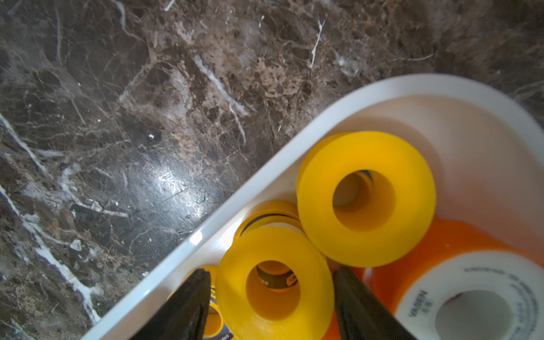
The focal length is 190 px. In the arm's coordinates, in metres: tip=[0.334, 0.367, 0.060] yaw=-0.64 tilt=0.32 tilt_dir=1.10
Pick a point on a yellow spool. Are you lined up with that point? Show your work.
Yellow spool: pixel (316, 288)
Spot straight below the gripper: (275, 232)
Error right in the picture ≈ 0.021 m
Error up in the picture ≈ -0.002 m
Picture right, in the arm's axes = (cos(yaw), sin(yaw)) = (cos(-0.64), sin(-0.64)) = (0.802, -0.597)
Picture up, in the arm's axes = (-sin(yaw), cos(yaw)) = (0.597, 0.802)
Move = error right × picture right + error up × picture up = 0.021 × (0.802, -0.597) + (-0.002) × (0.597, 0.802) = (0.016, -0.014) m
Target = tip + move = (0.334, 0.367) + (0.016, -0.014) = (0.350, 0.353) m
Length of the move = √(0.016² + (-0.014)²) = 0.021 m
Lined up (within 0.02 m)? 0.021 ≥ 0.02, so no
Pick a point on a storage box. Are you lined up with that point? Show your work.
Storage box: pixel (265, 172)
Spot straight below the gripper: (275, 232)
Error right in the picture ≈ -0.002 m
Error up in the picture ≈ 0.053 m
Picture right, in the arm's axes = (cos(yaw), sin(yaw)) = (cos(-0.64), sin(-0.64)) = (0.802, -0.597)
Picture up, in the arm's axes = (-sin(yaw), cos(yaw)) = (0.597, 0.802)
Move = error right × picture right + error up × picture up = -0.002 × (0.802, -0.597) + 0.053 × (0.597, 0.802) = (0.030, 0.044) m
Target = tip + move = (0.334, 0.367) + (0.030, 0.044) = (0.364, 0.411) m
Length of the move = √(0.030² + 0.044²) = 0.053 m
Lined up (within 0.02 m)? 0.053 ≥ 0.02, so no
